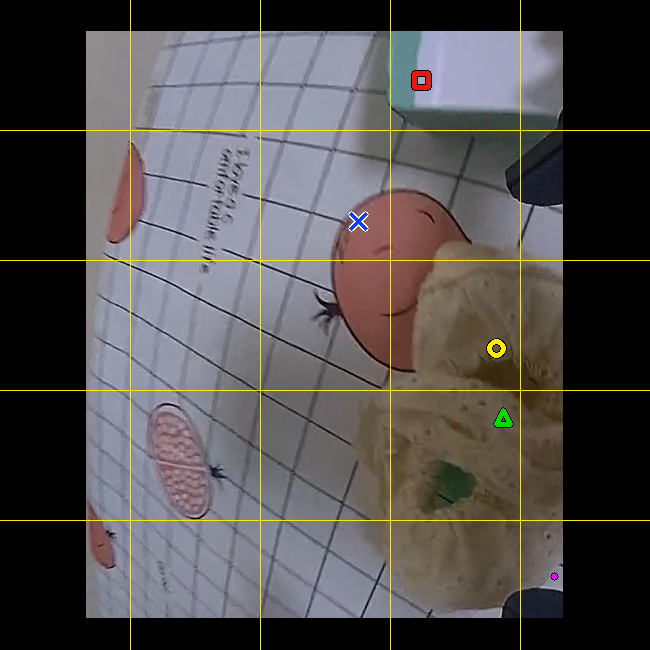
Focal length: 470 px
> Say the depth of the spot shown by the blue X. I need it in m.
Around 0.186 m.
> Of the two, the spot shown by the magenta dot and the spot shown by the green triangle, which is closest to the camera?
the spot shown by the green triangle
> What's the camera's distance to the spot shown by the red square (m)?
It's 0.151 m away.
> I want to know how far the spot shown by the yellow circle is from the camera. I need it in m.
I'd say 0.127 m.
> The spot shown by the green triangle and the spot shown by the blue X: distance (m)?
Close to 0.103 m.
